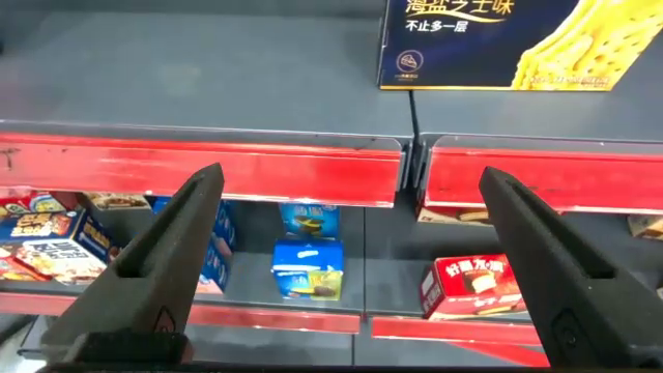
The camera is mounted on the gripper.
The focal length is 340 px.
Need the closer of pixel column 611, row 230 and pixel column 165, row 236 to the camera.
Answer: pixel column 165, row 236
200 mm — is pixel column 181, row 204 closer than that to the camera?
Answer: Yes
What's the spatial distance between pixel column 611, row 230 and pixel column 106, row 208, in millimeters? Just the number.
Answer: 947
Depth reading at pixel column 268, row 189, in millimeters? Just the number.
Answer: 226
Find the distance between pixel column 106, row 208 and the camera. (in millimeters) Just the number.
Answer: 646
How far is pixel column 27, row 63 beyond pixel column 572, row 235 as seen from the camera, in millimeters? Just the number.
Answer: 169
